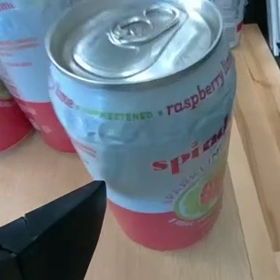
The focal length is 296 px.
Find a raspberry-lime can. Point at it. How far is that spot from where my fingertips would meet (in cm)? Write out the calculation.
Where the fingertips would meet: pixel (208, 195), depth: about 11.0 cm
Raspberry-lime can: pixel (152, 114), depth: about 8.6 cm
Ahead = object depth - fingertip depth = 8.6 - 11.0 = -2.4 cm
Right of the fingertips: about -1.8 cm
Down from the fingertips: about -2.7 cm
Total distance = sqrt(ahead^2 + right^2 + down^2) = sqrt((-2.4)^2 + (-1.8)^2 + (-2.7)^2) = 4.0 cm
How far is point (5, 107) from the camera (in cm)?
19.4
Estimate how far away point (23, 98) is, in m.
0.170
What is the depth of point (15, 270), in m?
0.057
